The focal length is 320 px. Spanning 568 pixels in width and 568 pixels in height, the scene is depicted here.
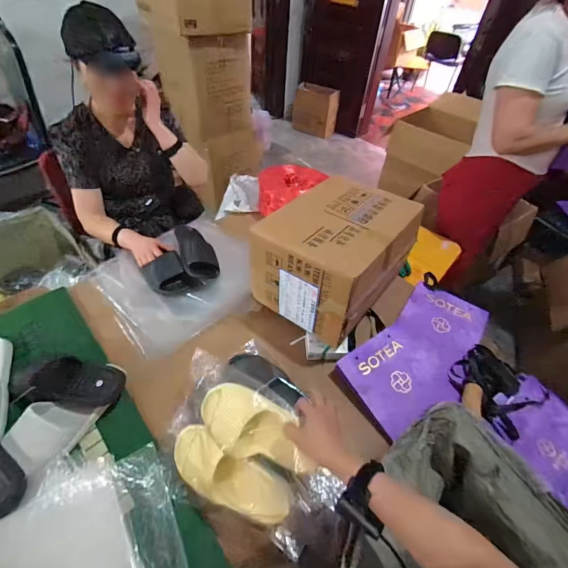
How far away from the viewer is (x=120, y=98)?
35.16 inches

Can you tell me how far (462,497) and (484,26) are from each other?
2.314 meters

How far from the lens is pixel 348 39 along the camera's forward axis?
220.1cm

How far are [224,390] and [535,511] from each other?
0.575 m

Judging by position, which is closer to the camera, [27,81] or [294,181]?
[294,181]

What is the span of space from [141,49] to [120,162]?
3.685ft

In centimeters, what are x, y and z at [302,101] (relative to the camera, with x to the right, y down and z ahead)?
(15.0, -148.5, 256.9)

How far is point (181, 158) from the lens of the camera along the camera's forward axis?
3.343 ft

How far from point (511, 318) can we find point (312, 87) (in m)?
2.146

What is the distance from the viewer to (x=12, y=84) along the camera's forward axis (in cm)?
152.0

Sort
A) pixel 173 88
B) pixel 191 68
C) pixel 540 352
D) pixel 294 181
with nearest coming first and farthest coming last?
pixel 294 181
pixel 540 352
pixel 191 68
pixel 173 88

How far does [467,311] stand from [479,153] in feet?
1.650

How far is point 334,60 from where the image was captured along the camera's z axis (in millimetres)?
2341

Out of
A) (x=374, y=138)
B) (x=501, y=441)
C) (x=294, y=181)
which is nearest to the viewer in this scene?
(x=501, y=441)

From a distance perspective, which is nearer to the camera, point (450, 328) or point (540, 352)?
point (450, 328)

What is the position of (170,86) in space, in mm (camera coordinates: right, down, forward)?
(-585, -1022, 1637)

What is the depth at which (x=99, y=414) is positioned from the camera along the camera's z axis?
2.192 feet

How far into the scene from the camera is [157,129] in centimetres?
97.0

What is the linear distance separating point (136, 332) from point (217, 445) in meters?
0.387

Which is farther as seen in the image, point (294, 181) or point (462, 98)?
point (462, 98)

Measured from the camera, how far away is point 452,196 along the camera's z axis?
1196mm

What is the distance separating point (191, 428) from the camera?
2.024 feet

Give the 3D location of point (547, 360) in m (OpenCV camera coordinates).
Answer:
(1.024, 0.295, 1.231)
